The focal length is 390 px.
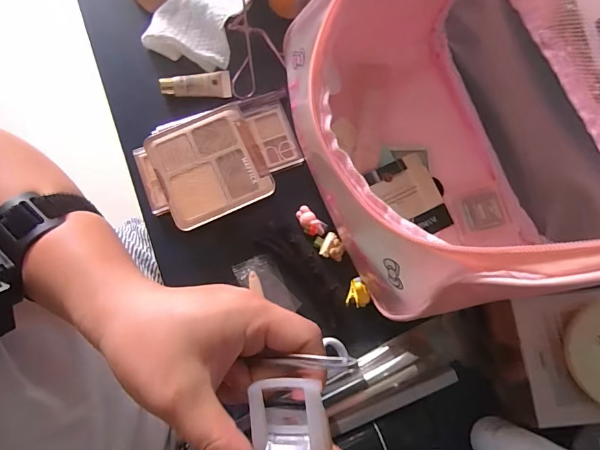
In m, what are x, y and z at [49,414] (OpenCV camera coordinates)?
(-0.177, 0.134, 0.262)

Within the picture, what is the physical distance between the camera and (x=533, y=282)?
0.590 feet

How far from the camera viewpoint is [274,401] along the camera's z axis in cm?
20.0

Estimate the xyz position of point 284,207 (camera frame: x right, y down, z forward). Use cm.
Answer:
(-1.5, -1.5, 34.0)

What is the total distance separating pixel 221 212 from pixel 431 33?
234mm

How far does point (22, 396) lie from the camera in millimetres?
248

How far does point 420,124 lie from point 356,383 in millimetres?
211

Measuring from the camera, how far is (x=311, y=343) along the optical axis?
0.661 ft

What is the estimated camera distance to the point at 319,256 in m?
0.30

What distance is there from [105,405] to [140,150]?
0.21 meters

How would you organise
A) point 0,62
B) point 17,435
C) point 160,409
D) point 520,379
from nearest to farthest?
point 160,409 → point 17,435 → point 520,379 → point 0,62

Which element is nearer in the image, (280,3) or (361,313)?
(361,313)

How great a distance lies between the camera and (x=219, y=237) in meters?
0.34

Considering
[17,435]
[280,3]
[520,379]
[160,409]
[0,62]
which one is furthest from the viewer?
[0,62]

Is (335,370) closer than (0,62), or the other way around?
(335,370)

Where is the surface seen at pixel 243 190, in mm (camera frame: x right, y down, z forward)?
(-43, -26, 296)

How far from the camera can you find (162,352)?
7.24 inches

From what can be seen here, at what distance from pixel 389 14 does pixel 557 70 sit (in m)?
0.12

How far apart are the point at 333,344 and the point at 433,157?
17.1 cm

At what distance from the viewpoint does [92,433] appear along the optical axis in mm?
284

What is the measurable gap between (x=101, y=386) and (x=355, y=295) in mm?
219

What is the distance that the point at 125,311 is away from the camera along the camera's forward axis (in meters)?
0.20

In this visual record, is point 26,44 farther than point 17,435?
Yes
